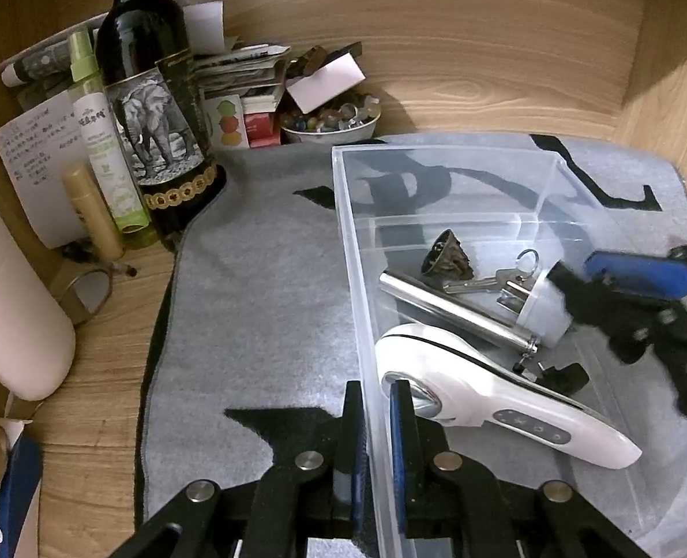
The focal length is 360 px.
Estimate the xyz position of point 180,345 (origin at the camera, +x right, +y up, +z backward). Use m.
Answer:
(-0.108, -0.041, -0.212)

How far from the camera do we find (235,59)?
0.261m

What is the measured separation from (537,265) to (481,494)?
0.219 metres

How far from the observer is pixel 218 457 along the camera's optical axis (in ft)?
0.526

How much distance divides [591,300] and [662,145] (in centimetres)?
45.9

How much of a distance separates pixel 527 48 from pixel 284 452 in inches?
20.07

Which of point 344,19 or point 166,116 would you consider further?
point 344,19

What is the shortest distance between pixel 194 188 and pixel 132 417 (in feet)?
0.562

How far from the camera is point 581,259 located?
0.197 metres

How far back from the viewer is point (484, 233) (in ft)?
0.841

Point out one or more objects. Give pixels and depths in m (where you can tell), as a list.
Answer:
- clear plastic bin (496,155)
- spray bottle (104,143): 0.227 m
- steel tube (450,305): 0.196 m
- wine bottle (156,97): 0.193 m
- grey mat (259,299): 0.232 m
- white plug (545,305): 0.170 m

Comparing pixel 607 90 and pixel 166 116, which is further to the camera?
pixel 607 90

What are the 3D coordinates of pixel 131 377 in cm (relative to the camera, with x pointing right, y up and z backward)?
(-14.9, -6.4, -20.9)

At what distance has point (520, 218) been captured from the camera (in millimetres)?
252

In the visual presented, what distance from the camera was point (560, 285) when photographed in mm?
137

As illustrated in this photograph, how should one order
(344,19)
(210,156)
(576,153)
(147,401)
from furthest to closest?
(576,153)
(344,19)
(210,156)
(147,401)

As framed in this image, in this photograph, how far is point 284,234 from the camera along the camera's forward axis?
273mm

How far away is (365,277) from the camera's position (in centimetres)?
23.6
